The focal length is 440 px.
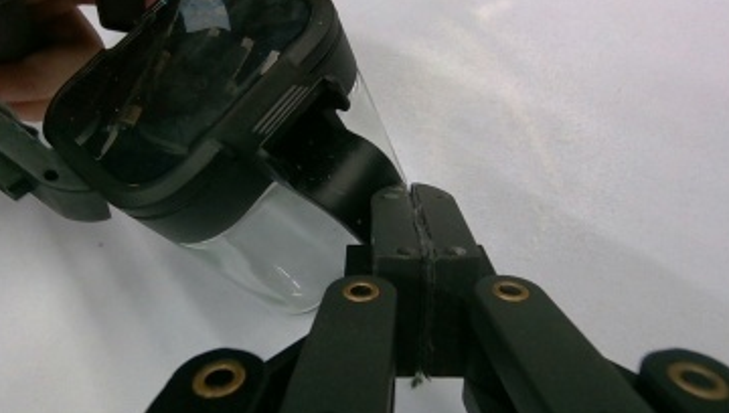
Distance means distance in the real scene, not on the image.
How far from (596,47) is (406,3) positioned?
0.105 meters

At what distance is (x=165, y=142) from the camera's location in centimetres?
10.4

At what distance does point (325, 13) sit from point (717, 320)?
0.441ft

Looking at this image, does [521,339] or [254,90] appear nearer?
[521,339]

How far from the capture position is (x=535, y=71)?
18.6 cm

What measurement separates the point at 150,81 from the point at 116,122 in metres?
0.014

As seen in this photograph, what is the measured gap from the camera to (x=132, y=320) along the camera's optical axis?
19.1 centimetres

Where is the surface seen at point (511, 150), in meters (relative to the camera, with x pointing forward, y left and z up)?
(0.170, -0.057, 0.022)

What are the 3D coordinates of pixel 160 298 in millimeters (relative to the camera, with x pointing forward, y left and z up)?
(192, 88, -40)

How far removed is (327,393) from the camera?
0.052 m

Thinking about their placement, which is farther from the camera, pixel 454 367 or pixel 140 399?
pixel 140 399

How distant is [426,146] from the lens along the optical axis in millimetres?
185

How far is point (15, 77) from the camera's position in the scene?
174 millimetres

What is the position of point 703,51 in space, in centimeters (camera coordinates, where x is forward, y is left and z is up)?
(16.4, -13.0, 5.9)

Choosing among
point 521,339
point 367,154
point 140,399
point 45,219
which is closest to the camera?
point 521,339

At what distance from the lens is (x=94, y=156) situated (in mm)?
112

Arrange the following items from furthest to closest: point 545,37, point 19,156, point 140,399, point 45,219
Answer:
1. point 45,219
2. point 545,37
3. point 140,399
4. point 19,156

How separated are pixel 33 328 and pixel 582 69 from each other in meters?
0.272

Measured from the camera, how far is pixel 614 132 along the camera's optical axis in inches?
6.27

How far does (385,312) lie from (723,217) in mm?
127

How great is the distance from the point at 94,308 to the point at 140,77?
0.429ft

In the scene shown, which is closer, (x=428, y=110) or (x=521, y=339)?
(x=521, y=339)

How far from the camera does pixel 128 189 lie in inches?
3.97
